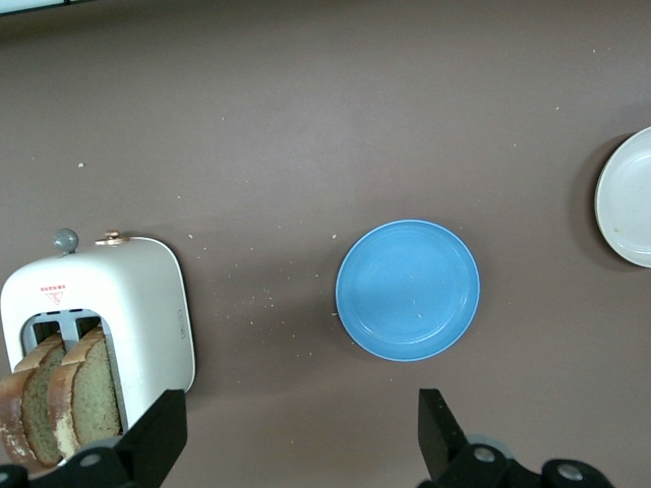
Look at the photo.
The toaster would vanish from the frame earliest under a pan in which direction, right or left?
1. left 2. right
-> 2
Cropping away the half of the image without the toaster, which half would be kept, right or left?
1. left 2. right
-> 1
